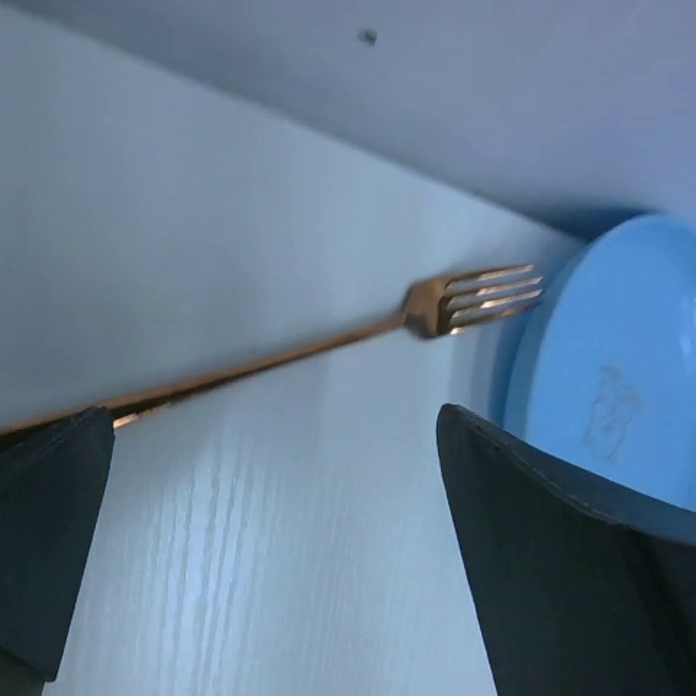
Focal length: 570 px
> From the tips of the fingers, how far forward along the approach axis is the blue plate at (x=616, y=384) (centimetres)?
around 8.8 centimetres
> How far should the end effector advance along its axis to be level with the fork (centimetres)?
around 7.5 centimetres
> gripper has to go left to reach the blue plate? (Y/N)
N
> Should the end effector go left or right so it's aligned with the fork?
right
